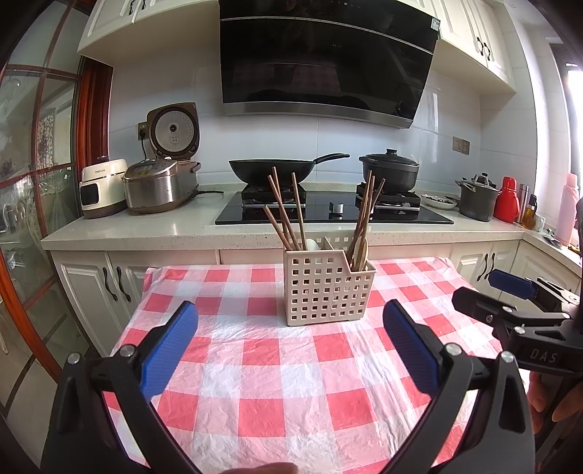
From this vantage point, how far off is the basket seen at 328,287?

34.7 cm.

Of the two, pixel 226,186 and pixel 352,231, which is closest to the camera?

Pixel 352,231.

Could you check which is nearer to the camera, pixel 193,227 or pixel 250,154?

Pixel 193,227.

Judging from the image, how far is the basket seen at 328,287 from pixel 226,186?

85.2 cm.

